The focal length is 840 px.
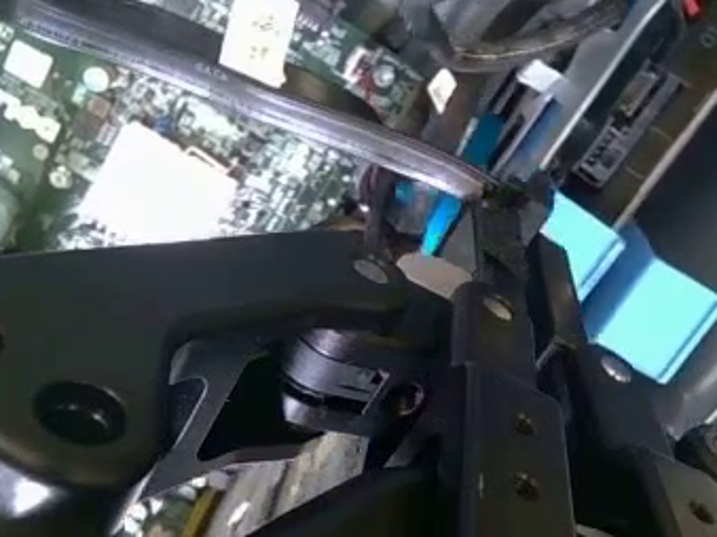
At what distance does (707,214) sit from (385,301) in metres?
0.177

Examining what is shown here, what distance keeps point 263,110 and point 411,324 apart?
0.055m

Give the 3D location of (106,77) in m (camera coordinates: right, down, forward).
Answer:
(-0.089, -0.068, 0.316)

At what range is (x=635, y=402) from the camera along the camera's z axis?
112mm

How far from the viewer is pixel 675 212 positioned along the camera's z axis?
26.7cm

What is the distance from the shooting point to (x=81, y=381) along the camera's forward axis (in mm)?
75

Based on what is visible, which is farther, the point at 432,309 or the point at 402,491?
the point at 432,309

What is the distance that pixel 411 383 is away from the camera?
11.0cm

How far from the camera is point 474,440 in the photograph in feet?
0.277

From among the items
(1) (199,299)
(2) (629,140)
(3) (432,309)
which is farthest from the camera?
(2) (629,140)

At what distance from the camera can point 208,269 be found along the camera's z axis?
97 millimetres

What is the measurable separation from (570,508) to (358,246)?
4.9 centimetres

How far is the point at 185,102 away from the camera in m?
0.318

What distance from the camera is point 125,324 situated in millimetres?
84

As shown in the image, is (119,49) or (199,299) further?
(119,49)

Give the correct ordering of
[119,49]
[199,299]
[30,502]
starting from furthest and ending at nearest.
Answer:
[119,49] → [199,299] → [30,502]

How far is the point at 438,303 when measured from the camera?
0.119 metres

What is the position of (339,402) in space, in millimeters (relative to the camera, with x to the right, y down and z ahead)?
(-2, 17, 108)

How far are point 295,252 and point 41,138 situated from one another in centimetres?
24.8

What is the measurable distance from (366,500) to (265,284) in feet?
0.095

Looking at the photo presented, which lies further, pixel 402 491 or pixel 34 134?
pixel 34 134

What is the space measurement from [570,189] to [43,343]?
0.133 meters

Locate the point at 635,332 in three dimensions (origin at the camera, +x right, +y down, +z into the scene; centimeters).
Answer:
(6.5, 1.5, 19.1)
